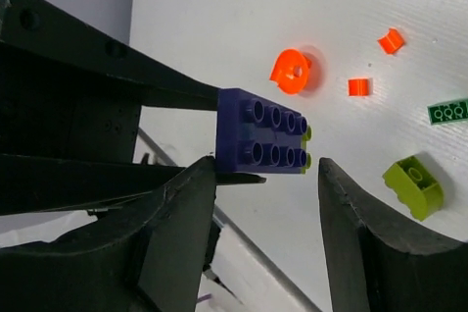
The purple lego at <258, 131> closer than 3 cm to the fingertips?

yes

